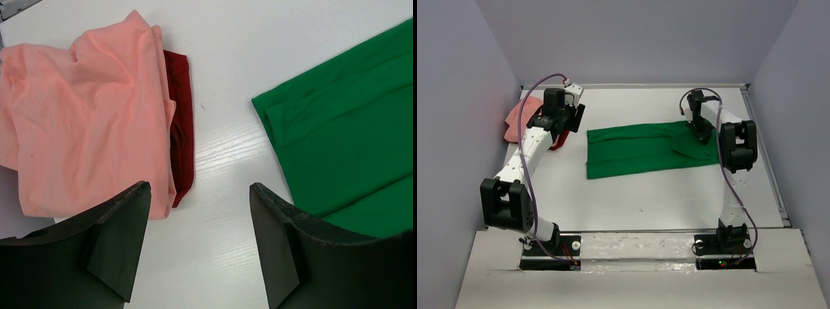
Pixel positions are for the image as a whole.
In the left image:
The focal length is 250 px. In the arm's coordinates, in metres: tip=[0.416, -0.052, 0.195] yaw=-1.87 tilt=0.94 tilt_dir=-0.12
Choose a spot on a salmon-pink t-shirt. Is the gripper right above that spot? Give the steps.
Salmon-pink t-shirt: at (84, 116)
Where the gripper would land: (238, 174)
Offset right in the picture ≈ -0.192 m
Offset up in the picture ≈ 0.077 m
Picture right, in the arm's axes = (cos(yaw), sin(yaw)) = (cos(-1.87), sin(-1.87)) = (-0.295, -0.956)
Picture up, in the arm's axes = (-sin(yaw), cos(yaw)) = (0.956, -0.295)
Move = offset right × picture right + offset up × picture up = -0.192 × (-0.295, -0.956) + 0.077 × (0.956, -0.295) = (0.130, 0.161) m
Target = tip + move = (0.416, -0.052) + (0.130, 0.161) = (0.546, 0.109) m
Distance to move = √(0.130² + 0.161²) = 0.207 m
Lined up (within 0.02 m)? 0.207 ≥ 0.02, so no
